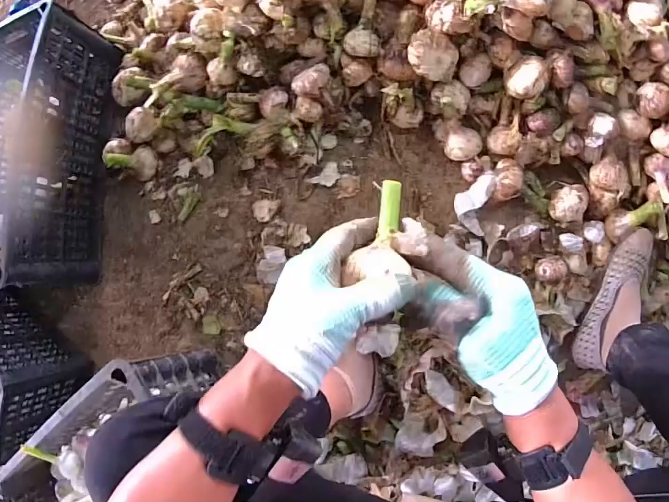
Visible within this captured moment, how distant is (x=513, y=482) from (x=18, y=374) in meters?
0.635

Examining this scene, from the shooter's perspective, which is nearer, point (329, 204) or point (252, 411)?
point (252, 411)

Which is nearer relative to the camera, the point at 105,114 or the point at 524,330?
the point at 524,330

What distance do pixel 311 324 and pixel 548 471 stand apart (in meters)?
0.193

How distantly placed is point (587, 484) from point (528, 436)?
6.0cm

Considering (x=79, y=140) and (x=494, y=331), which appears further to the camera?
(x=79, y=140)

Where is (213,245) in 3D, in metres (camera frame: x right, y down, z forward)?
(-0.184, -0.008, 0.625)

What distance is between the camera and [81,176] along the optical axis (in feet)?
1.986

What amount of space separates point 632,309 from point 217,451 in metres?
0.551

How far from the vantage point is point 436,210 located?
0.584 meters

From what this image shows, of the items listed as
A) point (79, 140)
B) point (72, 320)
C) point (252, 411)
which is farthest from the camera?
point (72, 320)

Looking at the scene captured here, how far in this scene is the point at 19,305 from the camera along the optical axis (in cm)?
64.5

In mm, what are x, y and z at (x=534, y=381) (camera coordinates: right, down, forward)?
(130, 86, 243)

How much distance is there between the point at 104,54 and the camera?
610mm

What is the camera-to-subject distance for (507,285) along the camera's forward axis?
0.256 m

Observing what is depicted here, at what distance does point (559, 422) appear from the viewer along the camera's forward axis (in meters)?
0.238

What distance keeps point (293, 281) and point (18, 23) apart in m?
0.689

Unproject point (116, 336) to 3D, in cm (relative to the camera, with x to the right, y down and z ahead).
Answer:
(-37.9, 14.5, 64.6)

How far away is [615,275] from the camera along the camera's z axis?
19.64 inches

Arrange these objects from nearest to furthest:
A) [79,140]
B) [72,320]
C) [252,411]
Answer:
[252,411] < [79,140] < [72,320]

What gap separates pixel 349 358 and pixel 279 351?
0.945ft

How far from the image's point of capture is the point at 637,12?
37.9 cm

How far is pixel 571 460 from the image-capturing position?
0.223 meters
